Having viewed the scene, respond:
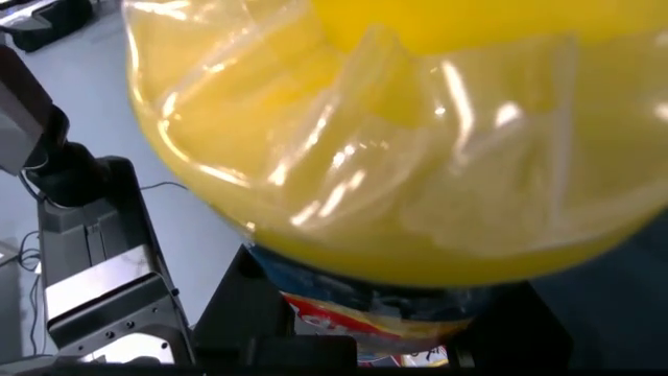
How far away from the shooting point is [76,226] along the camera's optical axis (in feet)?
1.61

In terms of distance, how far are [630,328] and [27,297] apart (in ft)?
6.11

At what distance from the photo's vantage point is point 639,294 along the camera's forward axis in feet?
0.77

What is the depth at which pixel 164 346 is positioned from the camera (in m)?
0.43

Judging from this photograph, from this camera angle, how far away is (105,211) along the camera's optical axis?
1.657 ft

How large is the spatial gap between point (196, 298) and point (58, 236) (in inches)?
35.20

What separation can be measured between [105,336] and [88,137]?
1.75m

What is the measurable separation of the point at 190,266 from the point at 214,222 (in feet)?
0.65

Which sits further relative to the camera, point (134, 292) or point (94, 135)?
point (94, 135)

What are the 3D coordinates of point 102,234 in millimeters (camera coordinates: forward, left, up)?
(485, 323, -66)

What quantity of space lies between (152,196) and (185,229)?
270mm

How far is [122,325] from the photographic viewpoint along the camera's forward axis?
17.36 inches

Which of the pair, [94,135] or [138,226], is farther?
[94,135]

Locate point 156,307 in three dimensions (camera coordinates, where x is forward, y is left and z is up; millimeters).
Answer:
(452, 231, -158)

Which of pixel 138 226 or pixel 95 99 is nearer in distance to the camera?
pixel 138 226

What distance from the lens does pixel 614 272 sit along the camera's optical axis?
0.24m

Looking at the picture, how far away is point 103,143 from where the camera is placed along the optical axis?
5.753ft

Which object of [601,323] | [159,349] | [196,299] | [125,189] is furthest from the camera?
[196,299]

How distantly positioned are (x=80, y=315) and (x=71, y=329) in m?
0.02

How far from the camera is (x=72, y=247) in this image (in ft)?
1.55

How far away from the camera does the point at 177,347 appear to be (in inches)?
16.76

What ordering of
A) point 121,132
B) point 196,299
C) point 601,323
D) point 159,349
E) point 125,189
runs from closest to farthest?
1. point 601,323
2. point 159,349
3. point 125,189
4. point 196,299
5. point 121,132

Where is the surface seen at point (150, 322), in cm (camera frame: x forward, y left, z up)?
(44.1, 23.3, -17.3)
